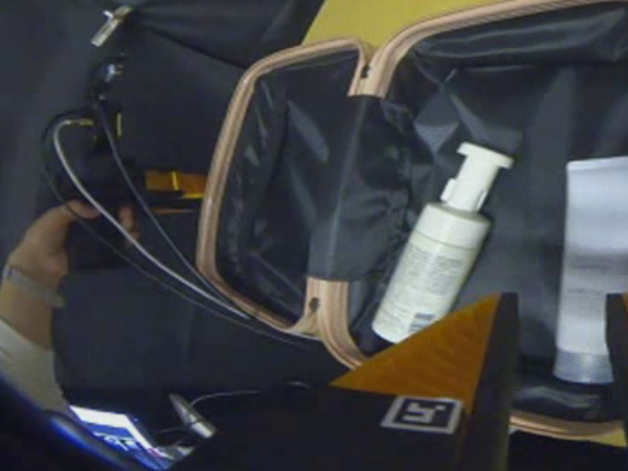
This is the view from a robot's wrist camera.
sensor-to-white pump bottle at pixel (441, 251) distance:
29.2 cm
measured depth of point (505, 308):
12.9 cm
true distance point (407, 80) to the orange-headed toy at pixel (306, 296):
no orange-headed toy in view
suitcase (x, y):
(526, 105)
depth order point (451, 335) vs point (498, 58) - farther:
point (498, 58)
